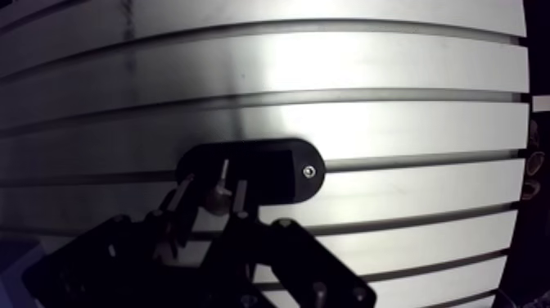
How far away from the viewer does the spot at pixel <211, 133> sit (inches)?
8.5
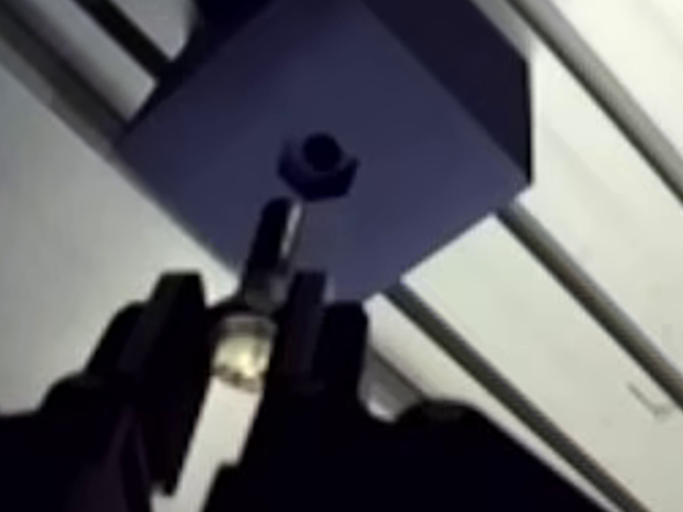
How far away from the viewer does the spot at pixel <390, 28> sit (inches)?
9.1
